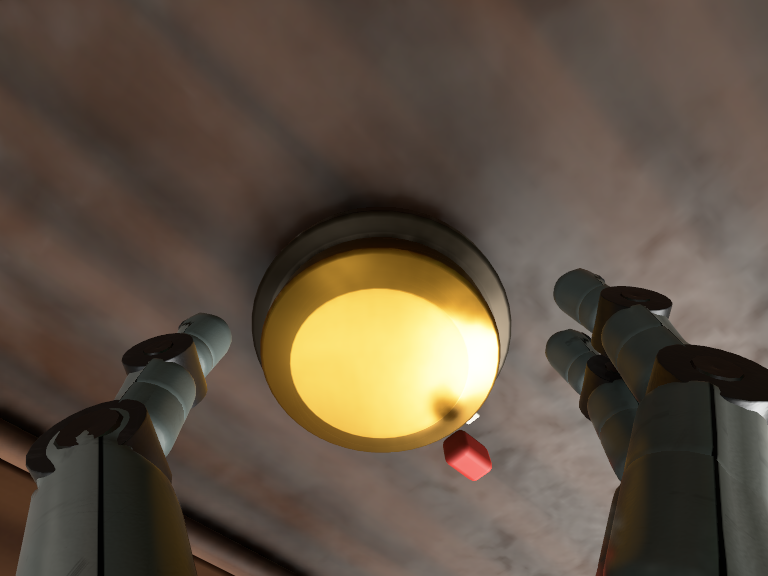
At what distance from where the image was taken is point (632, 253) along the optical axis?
0.524 feet

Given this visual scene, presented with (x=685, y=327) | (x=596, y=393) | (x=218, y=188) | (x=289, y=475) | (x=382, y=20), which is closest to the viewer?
(x=596, y=393)

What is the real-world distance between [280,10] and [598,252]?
16.0cm

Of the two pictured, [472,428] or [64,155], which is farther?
[472,428]

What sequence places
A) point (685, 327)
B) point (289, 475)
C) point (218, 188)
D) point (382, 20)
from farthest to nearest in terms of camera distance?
point (289, 475)
point (685, 327)
point (218, 188)
point (382, 20)

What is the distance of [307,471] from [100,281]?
0.151 m

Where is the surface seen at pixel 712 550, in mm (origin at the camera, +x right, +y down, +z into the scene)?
(34, 27, 36)

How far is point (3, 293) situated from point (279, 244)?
13.9 centimetres

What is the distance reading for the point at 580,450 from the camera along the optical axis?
0.673 feet

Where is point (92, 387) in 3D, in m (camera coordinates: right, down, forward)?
(-0.158, 0.054, 0.193)

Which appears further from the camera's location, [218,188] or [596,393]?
[218,188]

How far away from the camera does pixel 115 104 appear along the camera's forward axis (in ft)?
0.458

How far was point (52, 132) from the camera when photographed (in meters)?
0.144

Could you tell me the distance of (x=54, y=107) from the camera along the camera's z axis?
0.140 meters

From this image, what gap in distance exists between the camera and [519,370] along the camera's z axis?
0.185m

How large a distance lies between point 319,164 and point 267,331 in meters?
0.071

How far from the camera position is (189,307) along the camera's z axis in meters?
0.173

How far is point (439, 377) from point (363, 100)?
11.3 centimetres

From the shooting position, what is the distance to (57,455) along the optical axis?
2.63 inches

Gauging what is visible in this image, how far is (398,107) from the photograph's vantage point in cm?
13.9

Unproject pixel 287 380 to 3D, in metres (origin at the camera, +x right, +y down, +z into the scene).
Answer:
(-0.040, 0.038, 0.147)

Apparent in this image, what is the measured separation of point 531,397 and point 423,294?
0.343 feet

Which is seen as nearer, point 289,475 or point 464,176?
point 464,176
